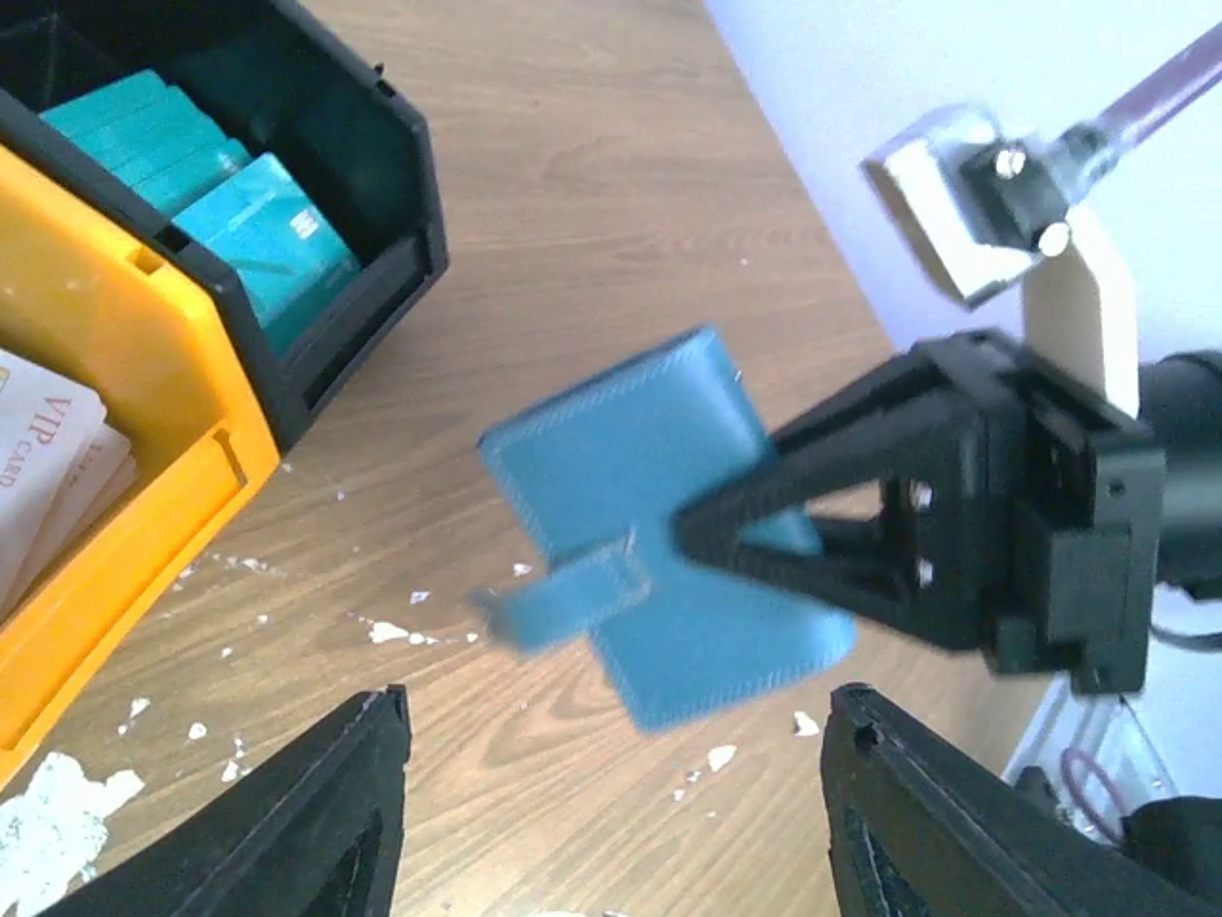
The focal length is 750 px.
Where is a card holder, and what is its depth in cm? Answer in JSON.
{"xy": [596, 467], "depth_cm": 20.1}
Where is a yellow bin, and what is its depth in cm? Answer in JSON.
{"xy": [96, 306], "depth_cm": 20.0}
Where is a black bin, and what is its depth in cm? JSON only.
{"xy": [260, 65], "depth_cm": 27.1}
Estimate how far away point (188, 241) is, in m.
0.199
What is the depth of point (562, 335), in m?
0.392
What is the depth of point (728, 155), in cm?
59.0
